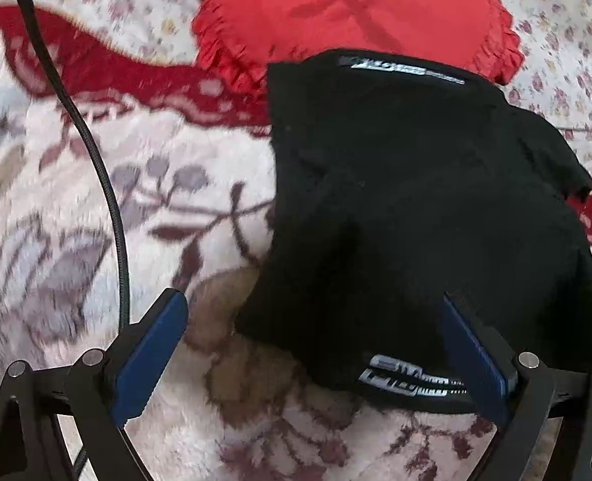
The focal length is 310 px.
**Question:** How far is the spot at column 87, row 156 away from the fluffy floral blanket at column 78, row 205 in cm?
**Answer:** 5.7 cm.

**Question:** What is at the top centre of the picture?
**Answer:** It is a red item with a ruffled edge, possibly a cushion.

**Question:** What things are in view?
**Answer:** Floral blanket, black cloth item, red ruffled item, black cable, gripper fingers

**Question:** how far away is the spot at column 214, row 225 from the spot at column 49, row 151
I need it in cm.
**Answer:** 18.2 cm.

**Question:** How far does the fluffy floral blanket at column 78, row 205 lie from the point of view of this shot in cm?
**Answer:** 17.1 cm.

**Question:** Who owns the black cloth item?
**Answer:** Can't tell from the photo

